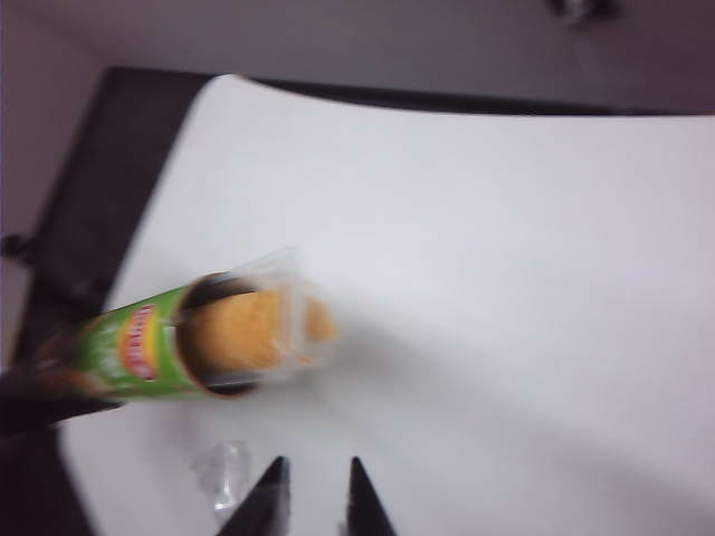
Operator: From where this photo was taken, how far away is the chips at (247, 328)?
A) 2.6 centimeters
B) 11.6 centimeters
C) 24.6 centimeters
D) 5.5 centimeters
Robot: C
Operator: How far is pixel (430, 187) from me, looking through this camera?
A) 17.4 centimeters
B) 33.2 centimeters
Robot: B
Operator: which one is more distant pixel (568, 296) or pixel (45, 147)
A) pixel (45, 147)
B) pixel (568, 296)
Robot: A
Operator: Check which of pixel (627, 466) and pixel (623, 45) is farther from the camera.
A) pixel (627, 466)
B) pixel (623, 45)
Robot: B
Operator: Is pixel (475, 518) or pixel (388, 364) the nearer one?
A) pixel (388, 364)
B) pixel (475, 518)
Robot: B
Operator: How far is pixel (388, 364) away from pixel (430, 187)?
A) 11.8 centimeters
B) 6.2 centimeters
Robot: A
